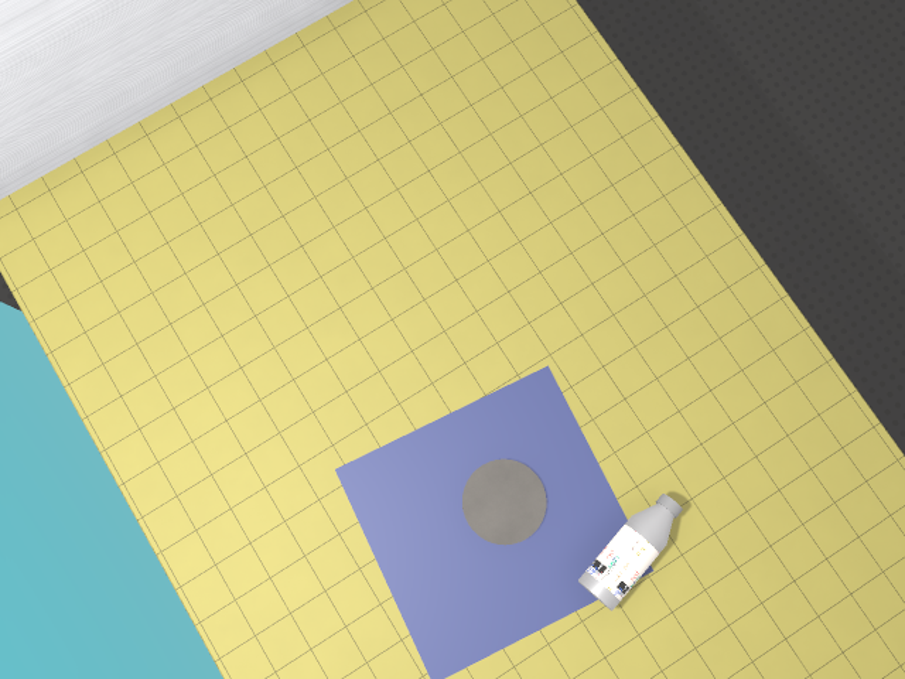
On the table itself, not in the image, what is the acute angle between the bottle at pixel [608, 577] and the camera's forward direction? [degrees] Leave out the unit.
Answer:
42
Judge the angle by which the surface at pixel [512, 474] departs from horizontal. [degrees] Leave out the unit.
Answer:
0
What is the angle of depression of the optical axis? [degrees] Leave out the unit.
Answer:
79
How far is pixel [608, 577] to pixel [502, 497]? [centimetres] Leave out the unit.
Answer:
16
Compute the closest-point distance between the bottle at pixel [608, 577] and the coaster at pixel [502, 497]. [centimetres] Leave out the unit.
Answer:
8
